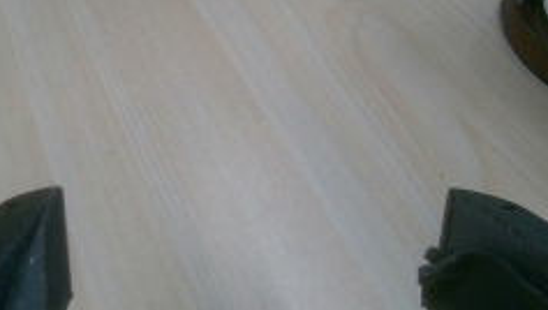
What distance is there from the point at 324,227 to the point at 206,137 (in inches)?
2.08

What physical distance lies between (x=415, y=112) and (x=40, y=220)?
0.16m

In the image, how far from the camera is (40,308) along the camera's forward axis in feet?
0.25

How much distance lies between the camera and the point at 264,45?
215 millimetres

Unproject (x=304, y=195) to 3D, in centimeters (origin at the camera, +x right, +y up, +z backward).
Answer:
(1.0, -1.4, -17.4)

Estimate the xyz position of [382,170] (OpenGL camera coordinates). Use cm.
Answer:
(3.7, -0.6, -18.4)

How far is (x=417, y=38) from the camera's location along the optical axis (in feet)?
0.75

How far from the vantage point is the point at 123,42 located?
20.5 centimetres

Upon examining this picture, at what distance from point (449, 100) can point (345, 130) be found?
4.6cm

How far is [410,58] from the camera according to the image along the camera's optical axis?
22.0 cm

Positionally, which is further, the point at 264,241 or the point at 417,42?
the point at 417,42

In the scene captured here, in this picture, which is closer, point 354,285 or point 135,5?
point 354,285

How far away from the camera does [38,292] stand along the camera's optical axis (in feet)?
0.25

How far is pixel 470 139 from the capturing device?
198 millimetres

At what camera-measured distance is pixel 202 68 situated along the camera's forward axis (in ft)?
0.66

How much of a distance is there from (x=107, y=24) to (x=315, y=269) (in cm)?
13.5

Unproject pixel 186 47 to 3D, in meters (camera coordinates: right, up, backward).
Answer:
(-0.037, 0.045, -0.208)

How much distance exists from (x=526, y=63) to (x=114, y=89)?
16.9 cm

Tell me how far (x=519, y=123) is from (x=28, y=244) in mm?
187

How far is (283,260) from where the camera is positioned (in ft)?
0.52
